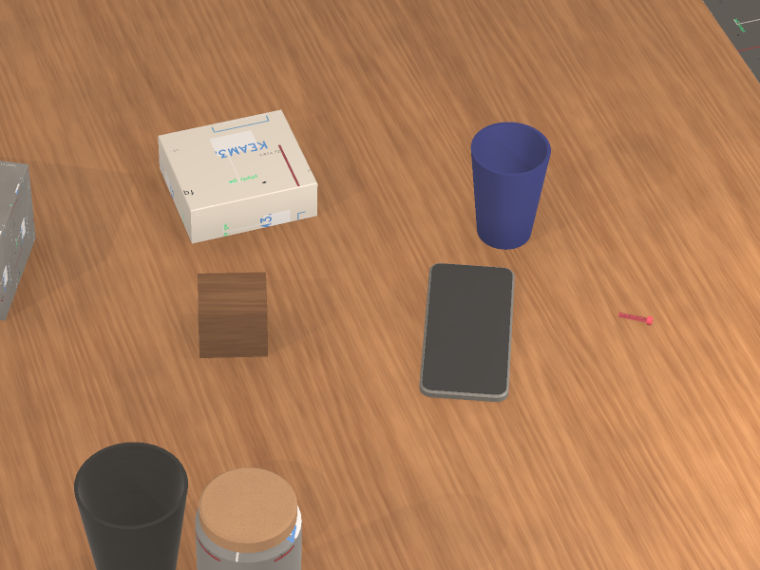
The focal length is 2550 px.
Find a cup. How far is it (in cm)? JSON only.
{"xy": [129, 501], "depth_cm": 195.3}
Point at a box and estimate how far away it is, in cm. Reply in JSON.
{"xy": [237, 176], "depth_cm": 222.4}
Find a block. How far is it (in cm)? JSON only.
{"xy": [233, 314], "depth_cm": 209.0}
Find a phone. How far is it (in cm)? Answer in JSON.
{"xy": [467, 332], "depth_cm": 214.2}
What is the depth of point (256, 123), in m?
2.273
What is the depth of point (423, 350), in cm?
212.8
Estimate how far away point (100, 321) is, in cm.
215.2
